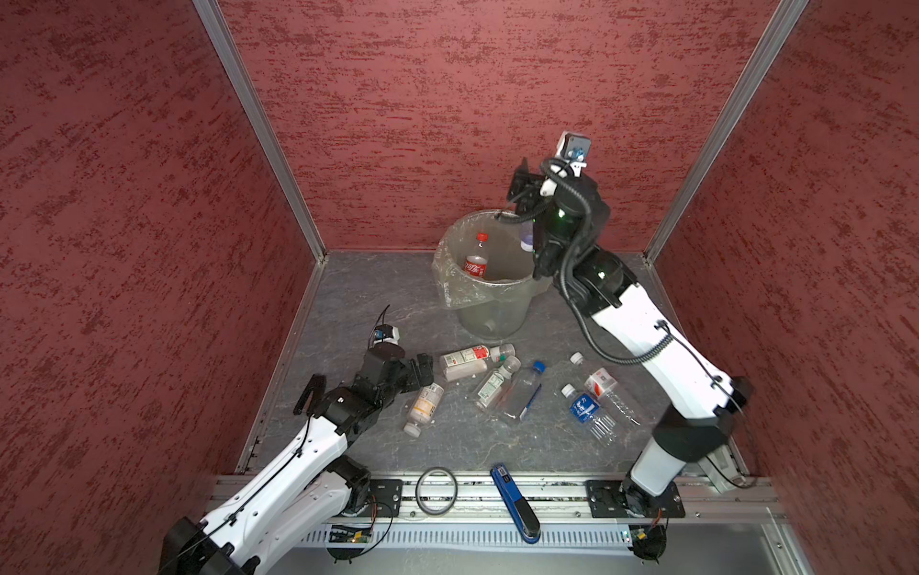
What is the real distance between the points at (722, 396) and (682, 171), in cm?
82.1
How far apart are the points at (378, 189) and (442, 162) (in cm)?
22.9
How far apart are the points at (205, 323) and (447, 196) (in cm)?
69.9
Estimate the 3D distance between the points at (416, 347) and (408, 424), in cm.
23.6
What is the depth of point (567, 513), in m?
0.76
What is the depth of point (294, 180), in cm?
105.0
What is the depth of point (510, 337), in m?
1.02
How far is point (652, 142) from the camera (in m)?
0.94
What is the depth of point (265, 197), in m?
0.96
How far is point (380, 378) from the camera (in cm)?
59.8
